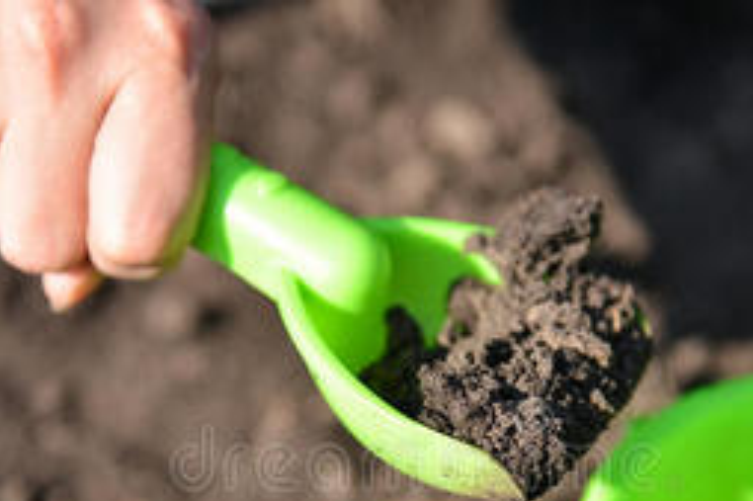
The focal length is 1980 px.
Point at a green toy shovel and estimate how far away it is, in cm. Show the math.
Position in the image: (351, 303)
Opposite edges: (226, 146), (508, 499)
Apparent size = sqrt((508 - 226)**2 + (499 - 146)**2) = 452 px
Real size ~ 10.0 cm
Depth = focal length * real size / apparent size = 1980 * 10.0 / 452 = 43.8 cm
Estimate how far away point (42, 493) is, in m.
0.570
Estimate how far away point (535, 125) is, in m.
0.644
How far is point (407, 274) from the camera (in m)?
0.466
